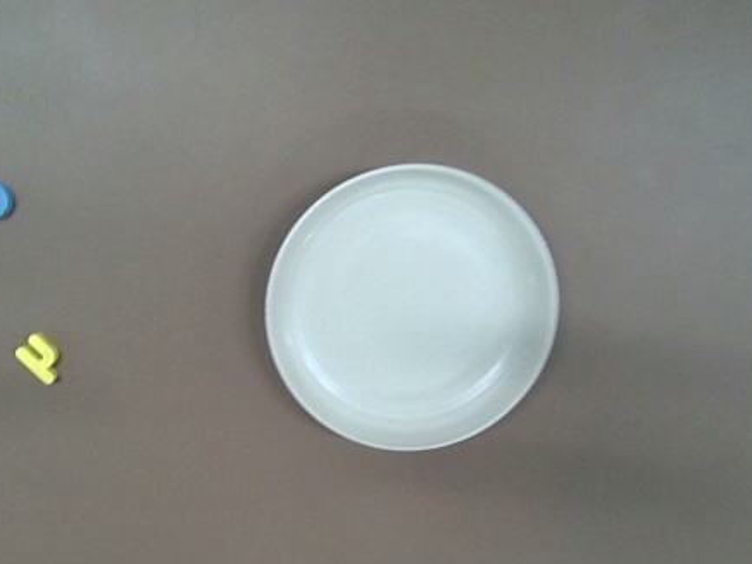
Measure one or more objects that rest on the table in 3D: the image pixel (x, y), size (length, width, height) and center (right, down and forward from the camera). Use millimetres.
- white plate: [413, 306], [194, 193, 22], [24, 21, 472] mm

